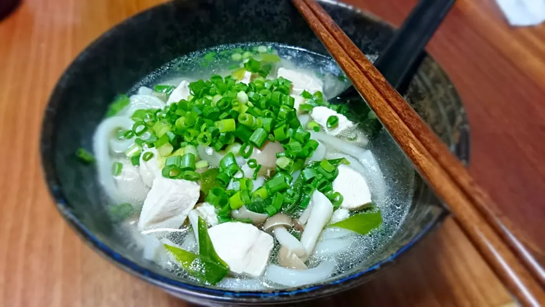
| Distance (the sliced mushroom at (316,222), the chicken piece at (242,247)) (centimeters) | 3.6 |
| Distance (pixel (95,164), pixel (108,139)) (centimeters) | 1.9 |
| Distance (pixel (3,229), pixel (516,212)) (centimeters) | 24.6 |
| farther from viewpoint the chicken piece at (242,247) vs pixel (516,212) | pixel (516,212) |
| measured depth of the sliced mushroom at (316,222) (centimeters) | 22.8 |
